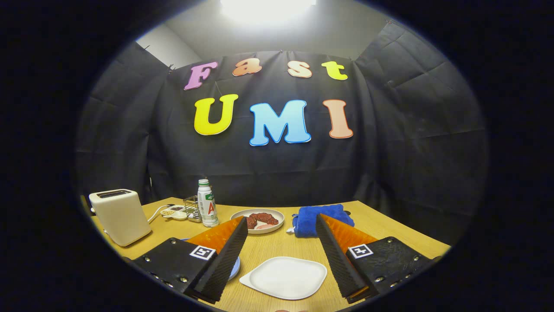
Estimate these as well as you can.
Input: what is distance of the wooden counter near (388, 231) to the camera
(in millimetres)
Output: about 294mm
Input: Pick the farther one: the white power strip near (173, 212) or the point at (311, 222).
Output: the white power strip near (173, 212)
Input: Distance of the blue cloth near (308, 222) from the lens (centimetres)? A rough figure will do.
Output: about 38cm
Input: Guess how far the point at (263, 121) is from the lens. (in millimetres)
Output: about 824mm
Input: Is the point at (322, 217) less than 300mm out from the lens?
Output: yes
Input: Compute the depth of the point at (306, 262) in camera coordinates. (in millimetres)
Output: about 231mm
